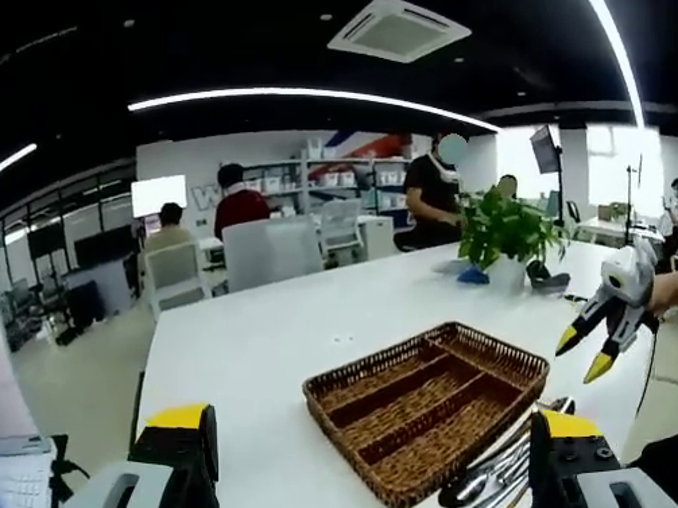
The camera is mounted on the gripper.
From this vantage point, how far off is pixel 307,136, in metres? Roughly 5.278 metres.
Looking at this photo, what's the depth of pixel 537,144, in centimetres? Roughly 178.2 centimetres.
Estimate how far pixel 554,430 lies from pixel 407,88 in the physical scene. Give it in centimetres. Roughly 448.6 centimetres.
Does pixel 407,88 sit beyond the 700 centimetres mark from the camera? No.
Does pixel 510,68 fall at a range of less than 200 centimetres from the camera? No.
